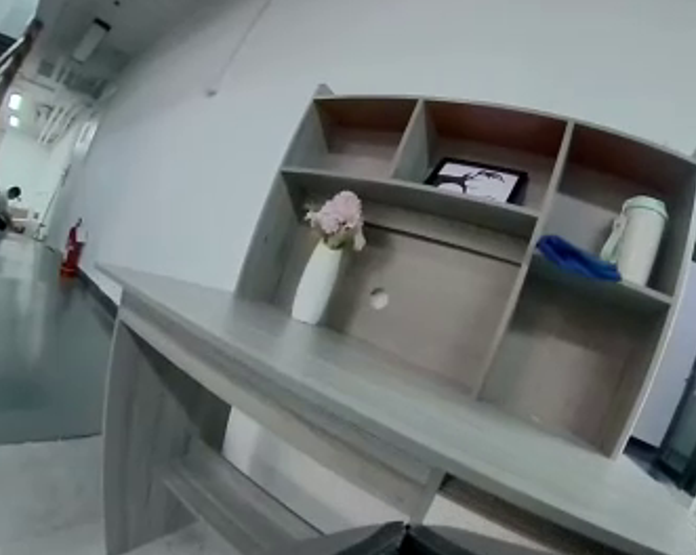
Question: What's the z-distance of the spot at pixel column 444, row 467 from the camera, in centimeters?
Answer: 18.2

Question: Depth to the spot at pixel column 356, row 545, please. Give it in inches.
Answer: 2.8

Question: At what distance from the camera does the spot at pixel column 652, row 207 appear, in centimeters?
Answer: 43.2

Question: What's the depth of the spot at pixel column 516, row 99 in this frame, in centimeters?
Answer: 72.9

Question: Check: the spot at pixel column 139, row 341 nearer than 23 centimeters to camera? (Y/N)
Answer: N

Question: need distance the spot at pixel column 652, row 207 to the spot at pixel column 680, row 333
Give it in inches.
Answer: 147.1

